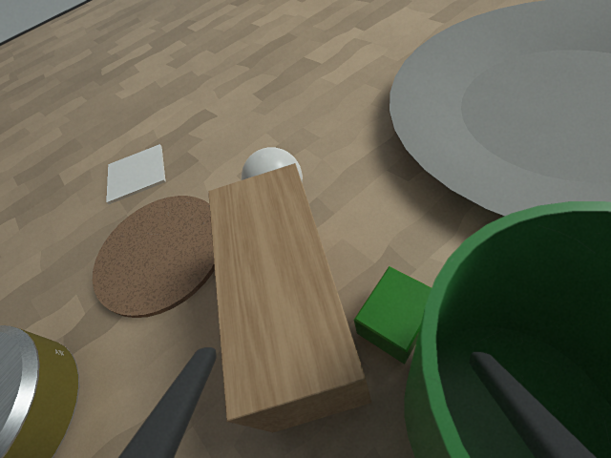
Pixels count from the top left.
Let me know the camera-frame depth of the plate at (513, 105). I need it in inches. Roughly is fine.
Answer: 9 inches
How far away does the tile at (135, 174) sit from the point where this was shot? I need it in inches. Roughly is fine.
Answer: 11 inches
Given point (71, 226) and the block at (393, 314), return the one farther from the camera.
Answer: point (71, 226)
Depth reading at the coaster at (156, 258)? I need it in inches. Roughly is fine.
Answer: 9 inches
